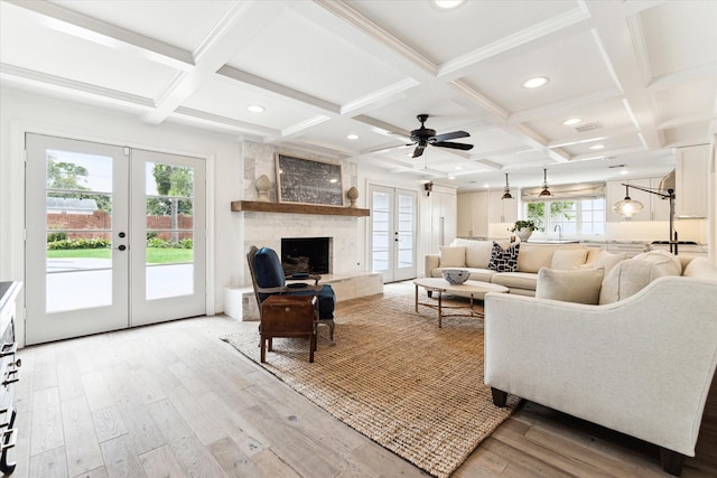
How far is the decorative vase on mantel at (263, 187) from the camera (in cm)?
454.7
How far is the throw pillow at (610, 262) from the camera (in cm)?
312.6
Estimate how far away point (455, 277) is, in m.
3.926
